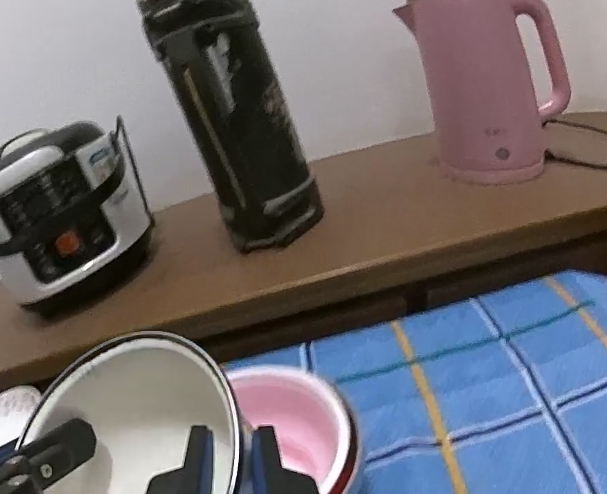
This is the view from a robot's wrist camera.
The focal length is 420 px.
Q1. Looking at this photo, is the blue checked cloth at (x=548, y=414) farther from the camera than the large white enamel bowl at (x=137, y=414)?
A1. yes

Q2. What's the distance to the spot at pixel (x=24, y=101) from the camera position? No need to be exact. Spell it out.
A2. six hundred nineteen millimetres

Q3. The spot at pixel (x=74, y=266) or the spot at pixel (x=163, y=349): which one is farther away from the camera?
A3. the spot at pixel (x=74, y=266)

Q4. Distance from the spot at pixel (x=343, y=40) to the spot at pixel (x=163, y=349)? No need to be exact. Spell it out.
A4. six hundred fifty-five millimetres

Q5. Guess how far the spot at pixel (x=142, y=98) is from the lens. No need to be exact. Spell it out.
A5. six hundred fifty-six millimetres

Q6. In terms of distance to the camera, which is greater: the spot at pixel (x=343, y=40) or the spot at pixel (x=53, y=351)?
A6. the spot at pixel (x=343, y=40)

